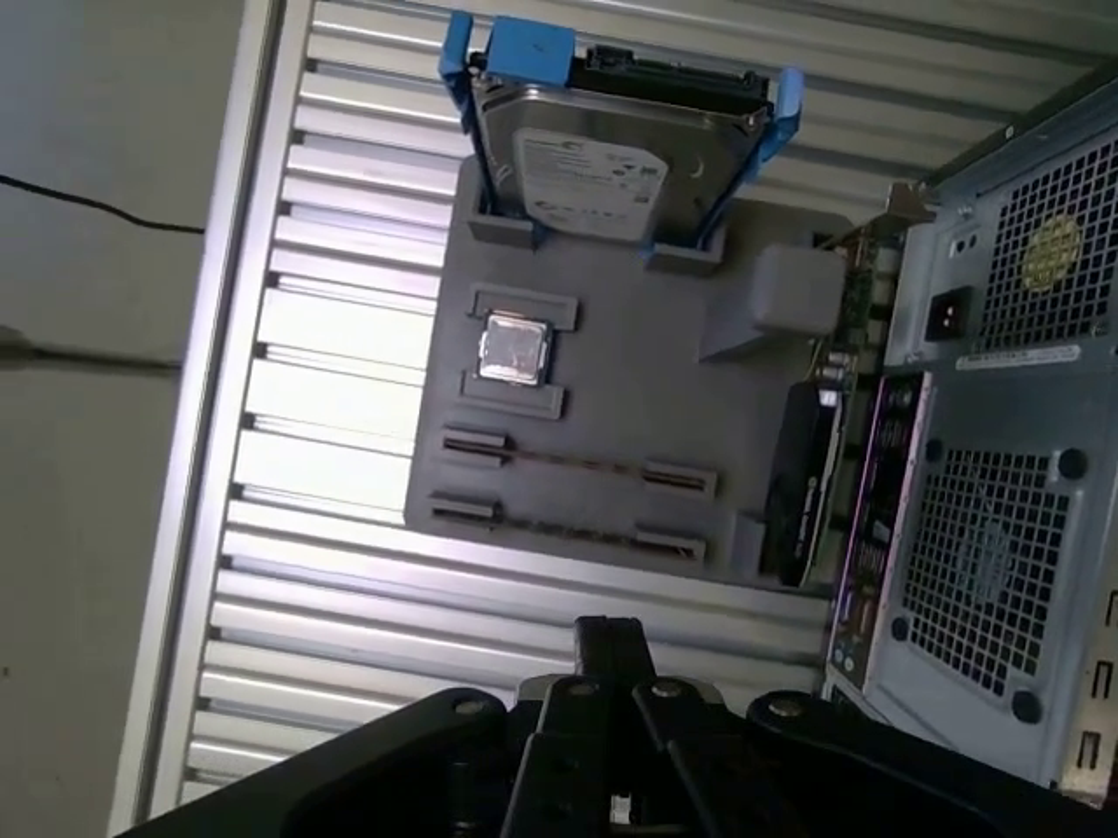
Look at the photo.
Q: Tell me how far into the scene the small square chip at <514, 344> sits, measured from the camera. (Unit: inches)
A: Roughly 14.1 inches
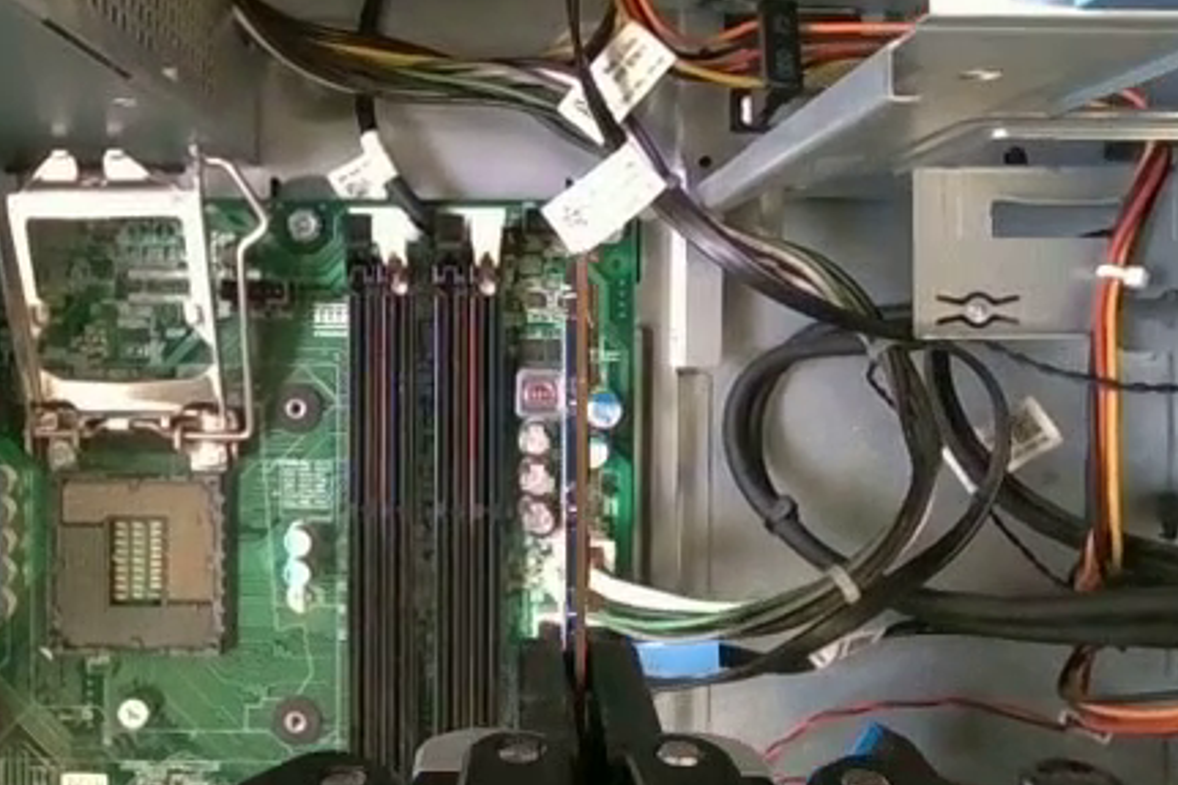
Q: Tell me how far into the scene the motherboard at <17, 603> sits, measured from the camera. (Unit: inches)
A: Roughly 10.2 inches
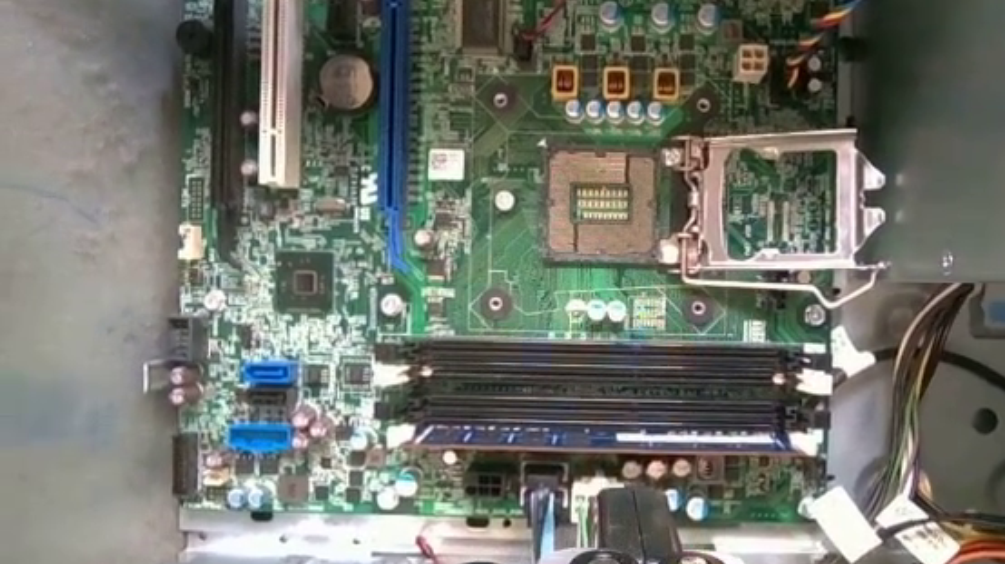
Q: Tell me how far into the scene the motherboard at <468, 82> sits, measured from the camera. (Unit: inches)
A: Roughly 10.5 inches
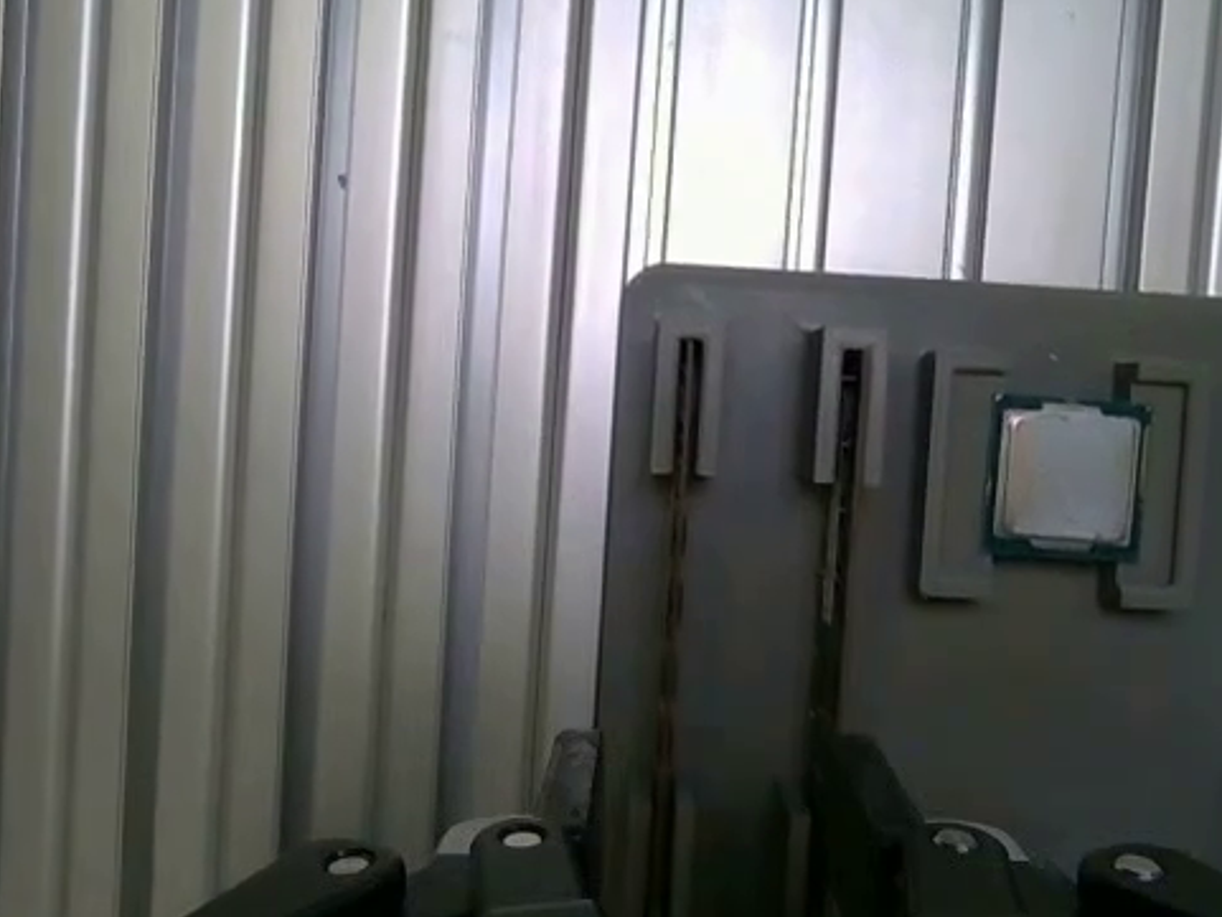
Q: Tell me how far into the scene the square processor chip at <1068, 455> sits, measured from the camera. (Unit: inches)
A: Roughly 9.0 inches
